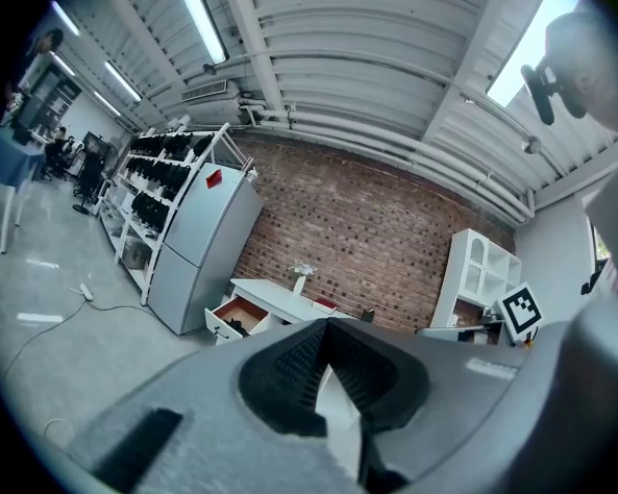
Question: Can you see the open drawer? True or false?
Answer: true

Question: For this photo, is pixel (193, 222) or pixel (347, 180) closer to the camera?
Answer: Of pixel (193, 222) and pixel (347, 180), the shallower in depth is pixel (193, 222).

